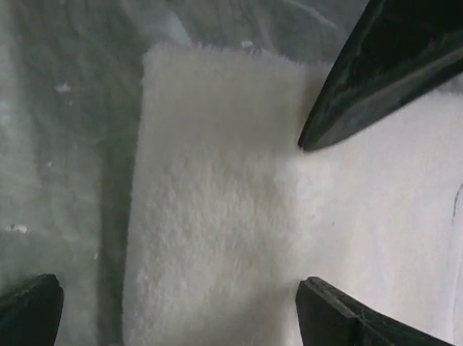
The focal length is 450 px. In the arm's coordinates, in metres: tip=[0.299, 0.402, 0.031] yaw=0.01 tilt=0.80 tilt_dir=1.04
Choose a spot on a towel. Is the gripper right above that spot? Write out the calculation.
Towel: pixel (408, 213)
Where the gripper would land: (177, 286)
Gap right in the image ≈ 0.113 m
Gap up in the image ≈ 0.014 m
Image right, in the arm's axes = (cos(yaw), sin(yaw)) = (cos(0.01), sin(0.01)) = (1.000, 0.010)
Image up, in the arm's axes = (-sin(yaw), cos(yaw)) = (-0.010, 1.000)
Move = gap right × image right + gap up × image up = 0.113 × (1.000, 0.010) + 0.014 × (-0.010, 1.000) = (0.113, 0.015) m
Goal = tip + move = (0.299, 0.402) + (0.113, 0.015) = (0.412, 0.417) m
Distance to move = √(0.113² + 0.015²) = 0.114 m
Lined up (within 0.02 m)? 0.114 ≥ 0.02, so no
